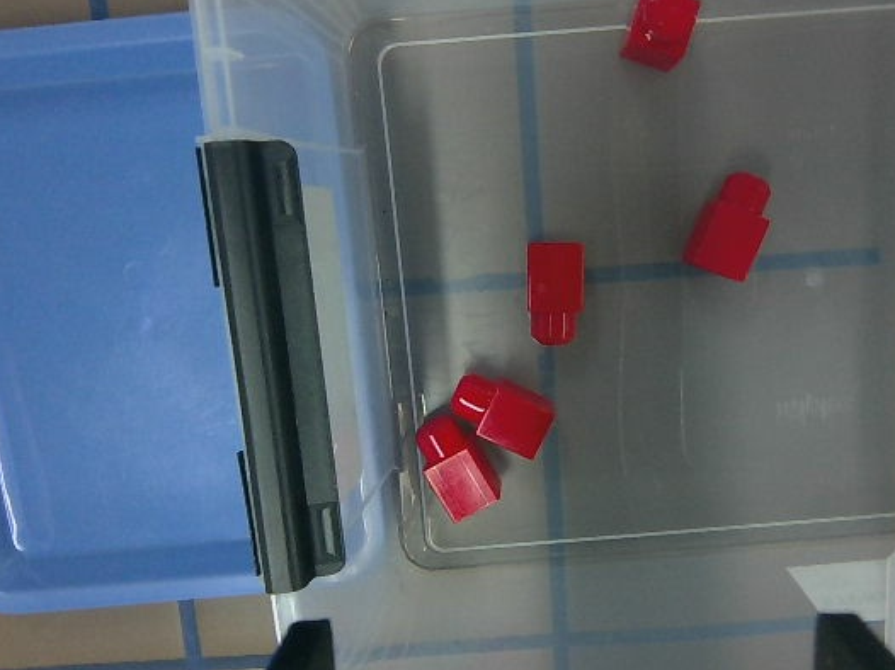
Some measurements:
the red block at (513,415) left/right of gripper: left
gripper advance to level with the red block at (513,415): 0.28 m
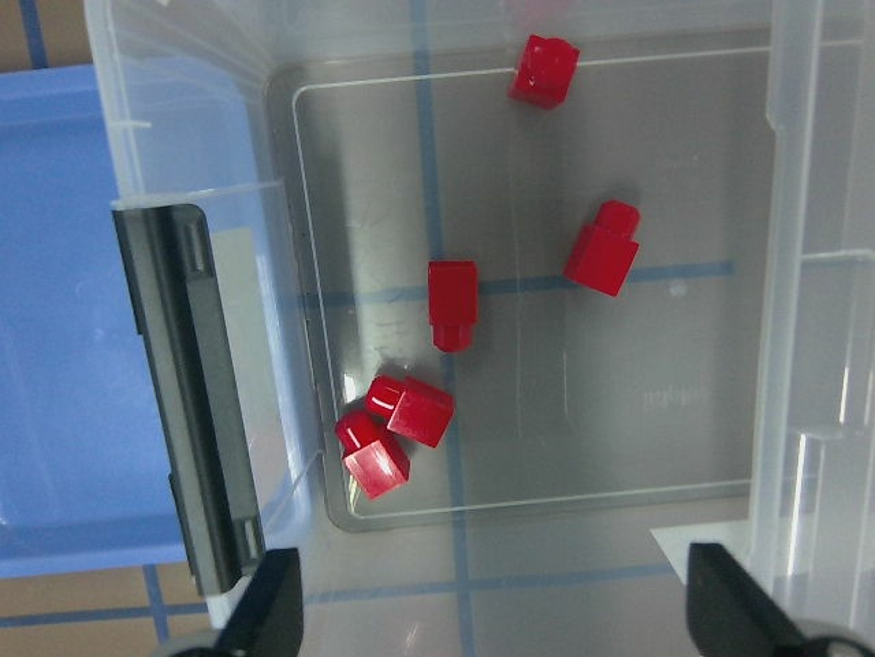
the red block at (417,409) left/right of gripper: left
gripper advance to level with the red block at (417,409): 0.25 m
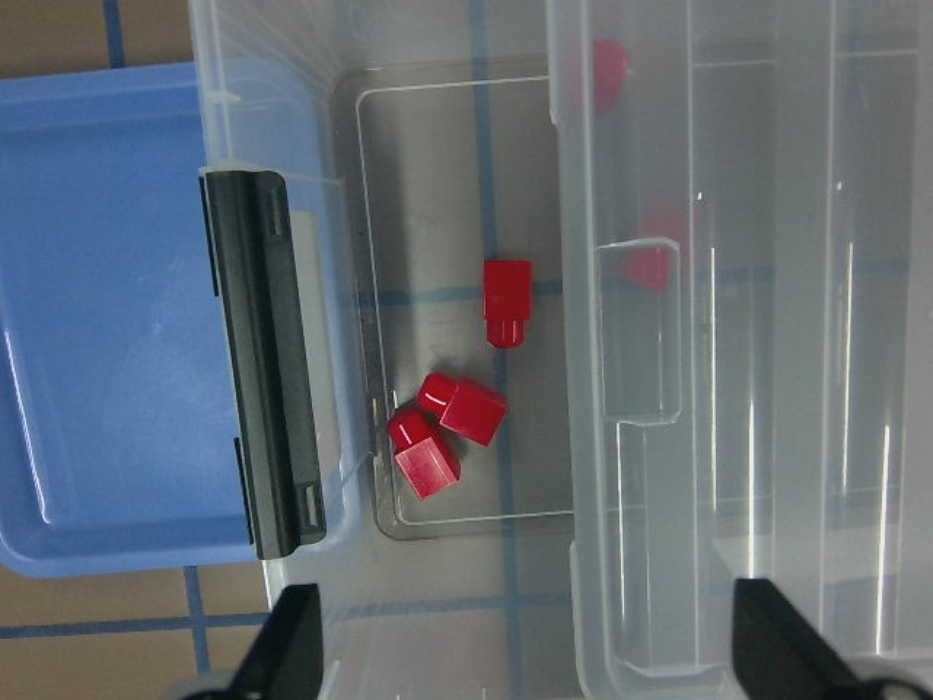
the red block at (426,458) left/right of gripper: left
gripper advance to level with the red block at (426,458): 0.28 m
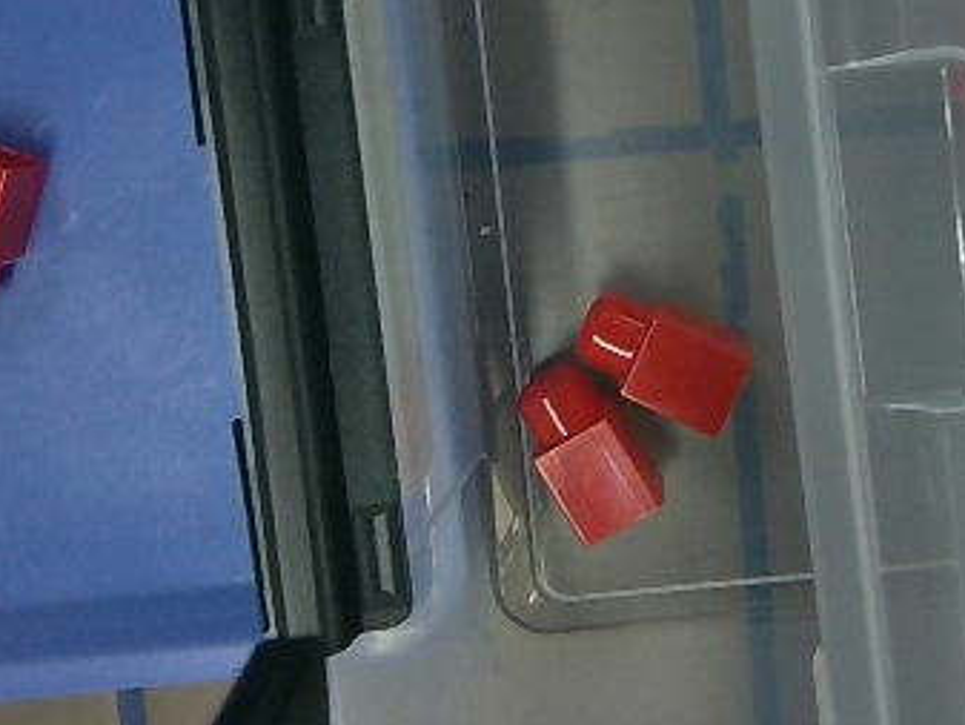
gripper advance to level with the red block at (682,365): 0.28 m
